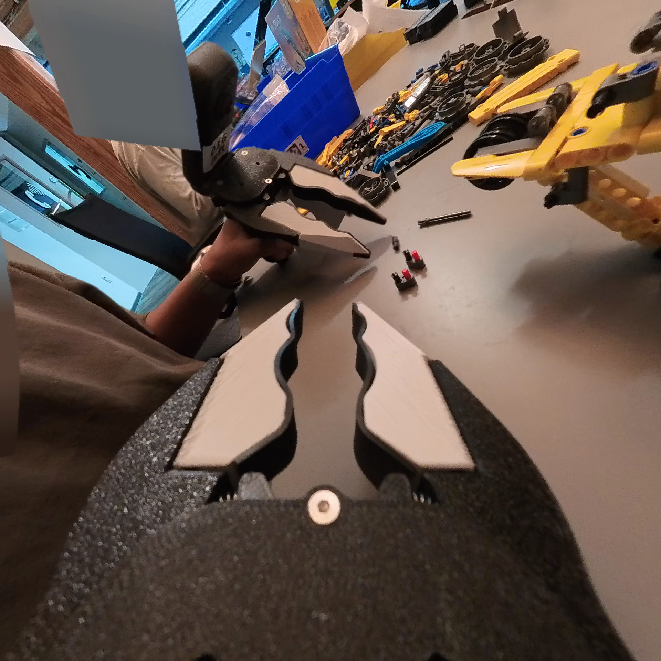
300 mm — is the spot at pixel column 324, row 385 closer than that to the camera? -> Yep
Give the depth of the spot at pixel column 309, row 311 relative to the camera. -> 27.7 cm
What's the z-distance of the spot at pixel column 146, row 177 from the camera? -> 107.4 cm
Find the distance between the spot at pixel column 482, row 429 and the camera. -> 7.1 cm
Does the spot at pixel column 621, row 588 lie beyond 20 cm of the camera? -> Nope
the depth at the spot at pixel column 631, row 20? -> 24.1 cm
